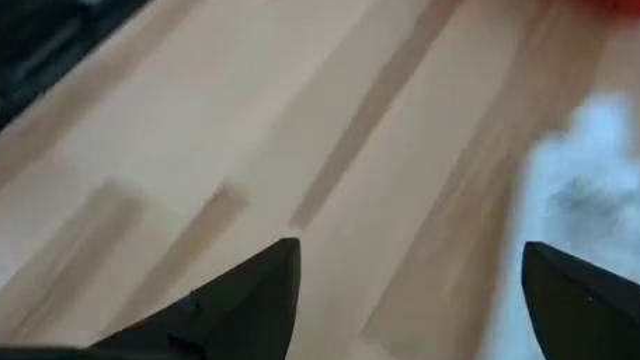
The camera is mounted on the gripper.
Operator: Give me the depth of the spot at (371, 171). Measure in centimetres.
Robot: From where the picture was taken, the spot at (371, 171) is about 21.9 cm away.
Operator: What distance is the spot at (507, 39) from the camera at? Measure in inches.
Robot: The depth of the spot at (507, 39) is 10.1 in.
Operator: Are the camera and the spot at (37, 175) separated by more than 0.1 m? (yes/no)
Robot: Yes
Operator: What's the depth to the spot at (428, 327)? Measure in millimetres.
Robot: The spot at (428, 327) lies at roughly 189 mm from the camera.
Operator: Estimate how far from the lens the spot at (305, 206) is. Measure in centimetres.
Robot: Seen from the camera, the spot at (305, 206) lies at a depth of 21.1 cm.
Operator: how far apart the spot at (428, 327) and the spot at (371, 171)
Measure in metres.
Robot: The segment joining the spot at (428, 327) and the spot at (371, 171) has a length of 0.076 m.
